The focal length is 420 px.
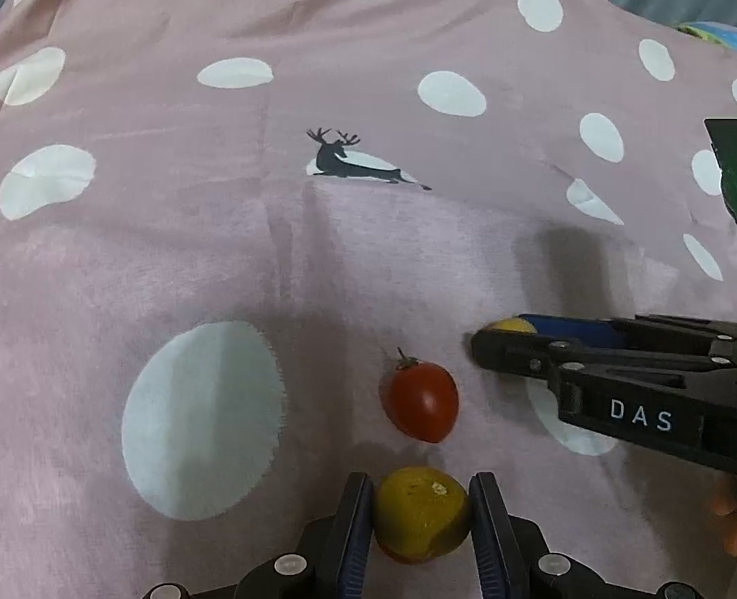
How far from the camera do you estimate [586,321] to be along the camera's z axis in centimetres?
18.1

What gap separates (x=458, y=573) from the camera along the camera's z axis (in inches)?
5.12

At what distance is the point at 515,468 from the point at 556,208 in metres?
0.21

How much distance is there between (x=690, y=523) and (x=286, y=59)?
480 millimetres

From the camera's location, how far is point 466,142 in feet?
1.11

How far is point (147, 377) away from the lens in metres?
0.14

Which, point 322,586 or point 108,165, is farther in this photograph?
point 108,165

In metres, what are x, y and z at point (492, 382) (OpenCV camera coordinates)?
(0.059, 0.039, 0.192)

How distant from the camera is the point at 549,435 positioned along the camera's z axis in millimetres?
181

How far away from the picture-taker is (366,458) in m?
0.15

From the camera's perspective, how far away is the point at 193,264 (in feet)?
0.56

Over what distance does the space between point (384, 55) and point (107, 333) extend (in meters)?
0.36

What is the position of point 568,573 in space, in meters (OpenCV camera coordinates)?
(0.038, 0.052, 0.062)

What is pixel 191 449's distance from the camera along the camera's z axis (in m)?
0.13

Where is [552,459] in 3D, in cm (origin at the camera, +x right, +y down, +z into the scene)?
(8.5, 7.3, 17.2)

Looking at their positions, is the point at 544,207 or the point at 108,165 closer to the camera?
the point at 108,165

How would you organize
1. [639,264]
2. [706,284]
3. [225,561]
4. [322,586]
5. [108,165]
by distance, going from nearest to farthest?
[322,586], [225,561], [108,165], [639,264], [706,284]

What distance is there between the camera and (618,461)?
0.18 meters

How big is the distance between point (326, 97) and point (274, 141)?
95 millimetres

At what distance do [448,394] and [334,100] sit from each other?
27.4 cm

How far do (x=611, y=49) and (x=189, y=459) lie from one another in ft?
2.02

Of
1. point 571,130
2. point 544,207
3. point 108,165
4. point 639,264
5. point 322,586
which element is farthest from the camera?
point 571,130

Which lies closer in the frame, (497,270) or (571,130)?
(497,270)
